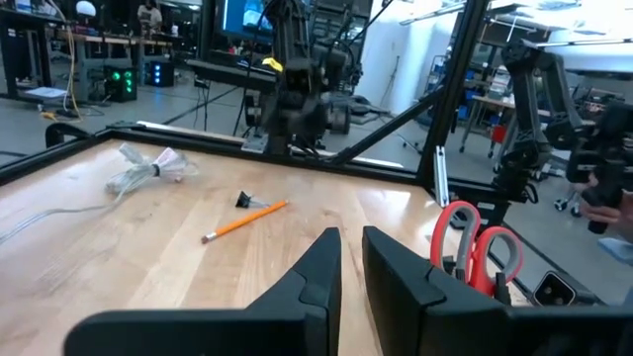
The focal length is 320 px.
<question>I need the approach-axis distance from the fingertips to the orange pencil at (278, 206). Answer in cm.</question>
<answer>Around 39.0 centimetres</answer>
<question>If the gripper were to line up with the orange pencil at (278, 206), would it shift left or right?</question>
<answer>Left</answer>
